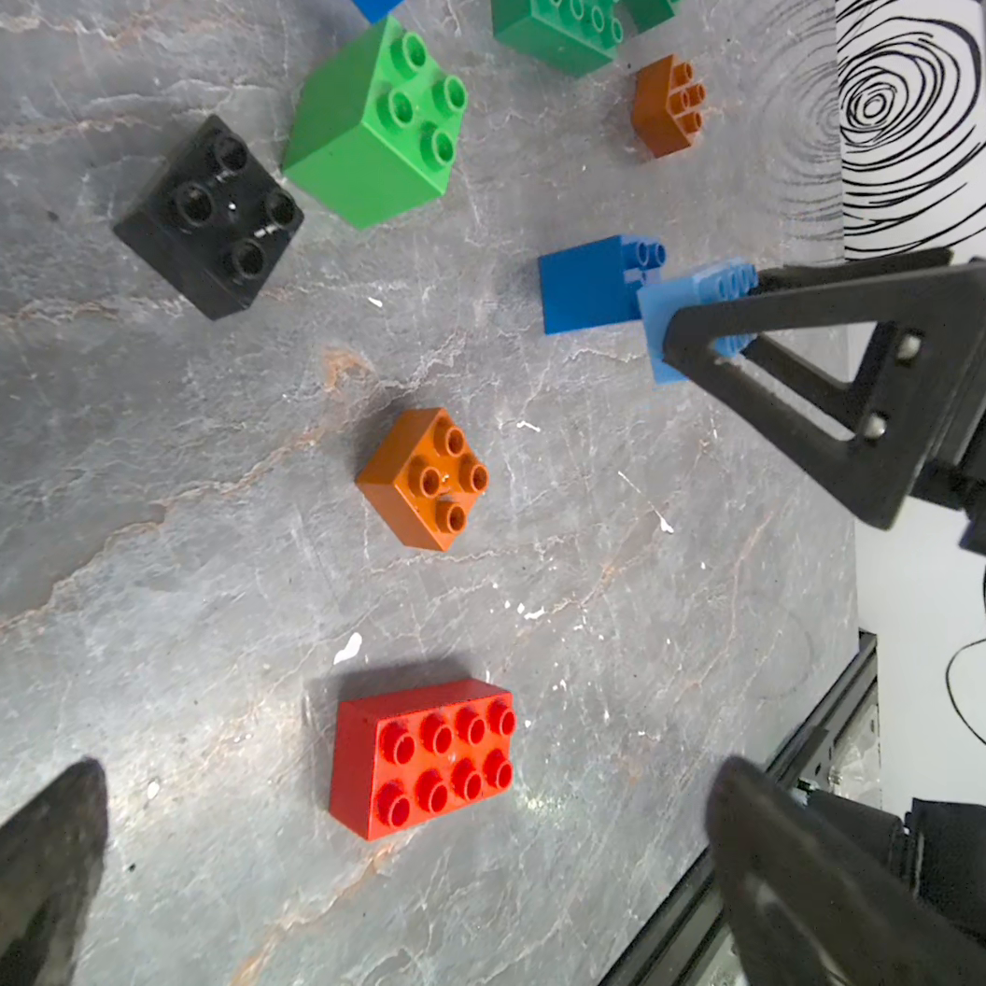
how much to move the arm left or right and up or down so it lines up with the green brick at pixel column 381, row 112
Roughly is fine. To point right at the green brick at pixel column 381, row 112, I need to shift 1 cm left and 8 cm up.
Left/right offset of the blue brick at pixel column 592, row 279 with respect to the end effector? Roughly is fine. The arm's lateral step to align the jaws with the blue brick at pixel column 592, row 279 is 8 cm right.
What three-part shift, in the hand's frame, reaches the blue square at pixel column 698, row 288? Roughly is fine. The three-part move needed to put the fingertips on the blue square at pixel column 698, row 288 is 10 cm right, 3 cm up and 15 cm forward.
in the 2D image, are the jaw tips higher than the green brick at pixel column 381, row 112 No.
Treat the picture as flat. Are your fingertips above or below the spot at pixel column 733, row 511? In the picture, the fingertips are below the spot at pixel column 733, row 511.
